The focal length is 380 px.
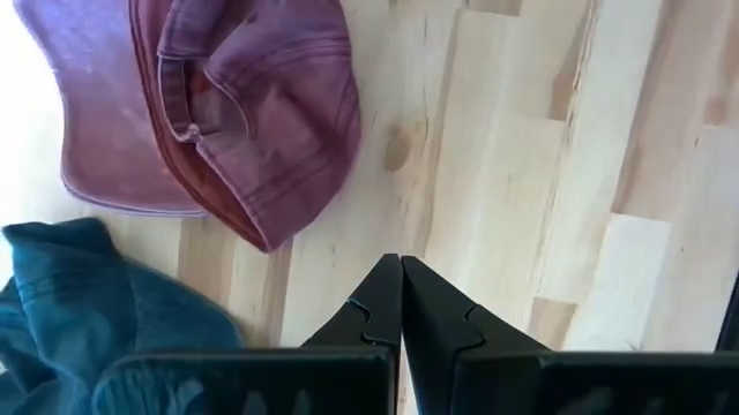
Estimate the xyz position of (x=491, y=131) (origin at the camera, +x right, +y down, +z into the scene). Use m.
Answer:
(0.083, -0.055, 0.259)

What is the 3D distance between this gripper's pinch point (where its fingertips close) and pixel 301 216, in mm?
151

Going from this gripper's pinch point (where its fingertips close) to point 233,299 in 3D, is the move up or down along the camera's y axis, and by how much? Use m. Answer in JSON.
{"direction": "down", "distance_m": 0.050}

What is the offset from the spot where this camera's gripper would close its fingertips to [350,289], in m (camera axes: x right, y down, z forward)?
(-0.027, 0.040, 0.172)

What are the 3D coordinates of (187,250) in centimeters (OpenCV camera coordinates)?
(-14.2, 3.1, 28.6)

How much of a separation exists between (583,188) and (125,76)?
13.21 inches

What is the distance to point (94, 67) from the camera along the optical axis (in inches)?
10.61

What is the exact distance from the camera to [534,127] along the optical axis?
0.257m

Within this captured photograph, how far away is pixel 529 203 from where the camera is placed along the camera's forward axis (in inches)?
10.39

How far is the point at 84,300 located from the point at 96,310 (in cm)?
1.0

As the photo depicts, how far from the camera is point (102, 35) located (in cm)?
26.4

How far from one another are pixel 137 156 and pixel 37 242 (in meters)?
0.084

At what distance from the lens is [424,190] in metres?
0.268

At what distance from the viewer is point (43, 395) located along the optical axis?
26.6 cm

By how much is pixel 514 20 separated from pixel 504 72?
34 mm

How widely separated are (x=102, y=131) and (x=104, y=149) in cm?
1.3

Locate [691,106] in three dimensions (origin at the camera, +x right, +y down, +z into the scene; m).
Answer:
(0.214, -0.070, 0.248)

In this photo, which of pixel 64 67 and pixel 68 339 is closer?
pixel 68 339

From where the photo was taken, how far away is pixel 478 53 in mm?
253

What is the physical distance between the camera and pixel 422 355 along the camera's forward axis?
0.082m

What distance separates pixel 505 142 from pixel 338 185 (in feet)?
0.393

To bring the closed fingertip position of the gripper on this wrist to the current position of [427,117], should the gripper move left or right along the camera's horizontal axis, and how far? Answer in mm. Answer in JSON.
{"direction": "right", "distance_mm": 29}

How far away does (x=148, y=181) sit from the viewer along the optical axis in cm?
26.5
